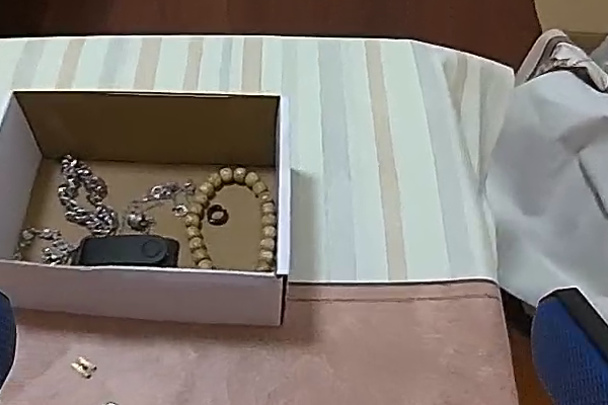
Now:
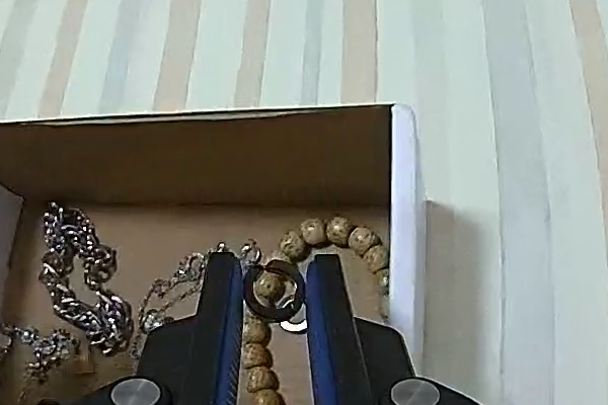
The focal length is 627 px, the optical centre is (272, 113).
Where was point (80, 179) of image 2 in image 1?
[91, 139]
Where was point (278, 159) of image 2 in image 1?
[218, 127]
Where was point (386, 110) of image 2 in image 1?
[277, 99]
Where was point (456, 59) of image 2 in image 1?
[303, 103]
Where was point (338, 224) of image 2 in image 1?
[240, 170]
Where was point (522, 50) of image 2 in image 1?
[339, 101]
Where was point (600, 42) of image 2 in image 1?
[383, 100]
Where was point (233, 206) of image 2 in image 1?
[179, 164]
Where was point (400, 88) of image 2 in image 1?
hidden
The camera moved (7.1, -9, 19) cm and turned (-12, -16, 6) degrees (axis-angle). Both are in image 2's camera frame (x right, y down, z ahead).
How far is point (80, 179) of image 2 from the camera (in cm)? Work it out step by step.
Same point in image 1: (91, 139)
Lens distortion: too large to triangulate
Depth by eye ≈ 22.9 cm
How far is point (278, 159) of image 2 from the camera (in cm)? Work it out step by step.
Same point in image 1: (218, 127)
Lens distortion: small
Without the rotation = (218, 127) rotated by (12, 16, -6) degrees = (390, -11)
Shift in y = -11 - 159 = -170 px
Pixels from centre = -11 - 113 = -124 px
Depth = (focal length · move down - pixels from centre · move ahead) / shift = (627 · (-9) - (-124) · 19) / (-170) = (-5643 - (-2356)) / (-170) = -3287 / (-170) = 19.3 cm
